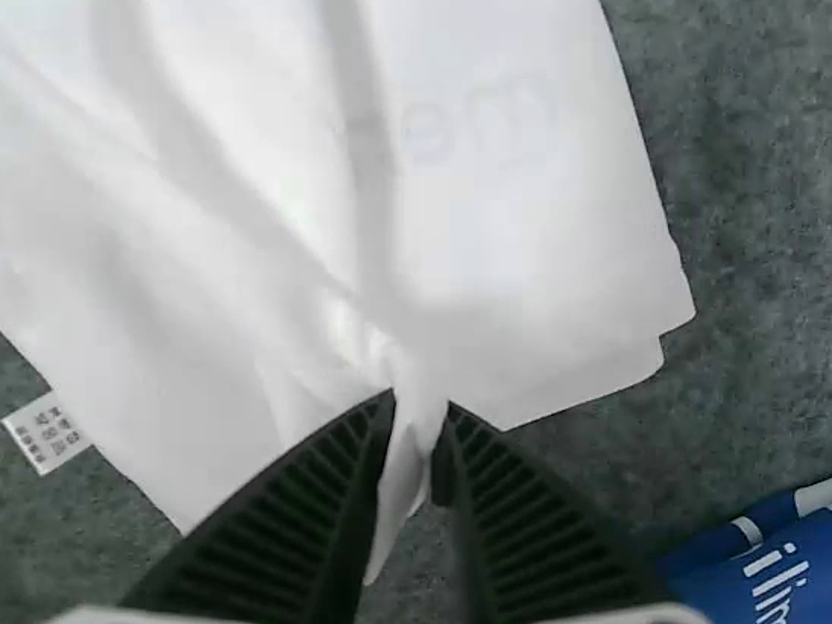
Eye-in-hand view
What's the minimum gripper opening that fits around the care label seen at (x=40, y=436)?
13 millimeters.
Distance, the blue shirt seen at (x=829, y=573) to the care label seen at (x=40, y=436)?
215 millimeters.
